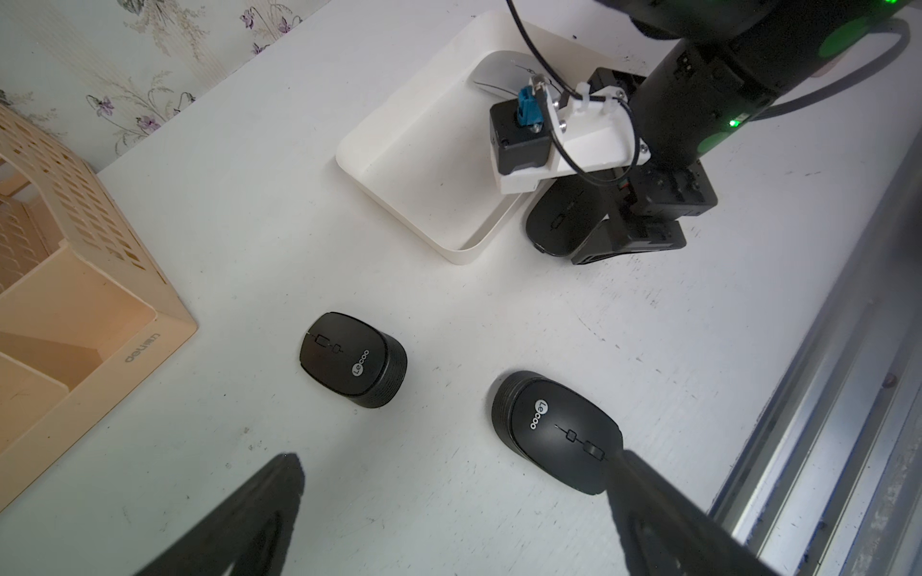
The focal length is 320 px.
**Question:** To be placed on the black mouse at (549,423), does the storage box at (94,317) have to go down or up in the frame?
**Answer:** down

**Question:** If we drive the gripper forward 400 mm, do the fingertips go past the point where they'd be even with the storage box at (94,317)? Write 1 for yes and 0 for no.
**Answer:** 1

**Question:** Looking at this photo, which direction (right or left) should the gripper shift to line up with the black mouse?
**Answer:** right

